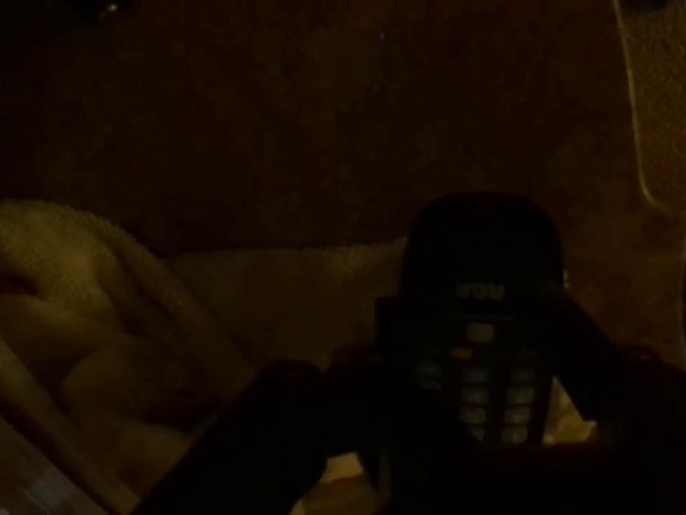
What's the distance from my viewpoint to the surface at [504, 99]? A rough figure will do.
17 cm

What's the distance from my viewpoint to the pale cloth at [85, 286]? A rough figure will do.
19 cm

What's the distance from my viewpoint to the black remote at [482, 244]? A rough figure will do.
15 cm

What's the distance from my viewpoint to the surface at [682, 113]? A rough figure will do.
63 cm

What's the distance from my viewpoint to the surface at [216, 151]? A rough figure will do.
19 cm

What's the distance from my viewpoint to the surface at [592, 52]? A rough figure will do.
16 cm

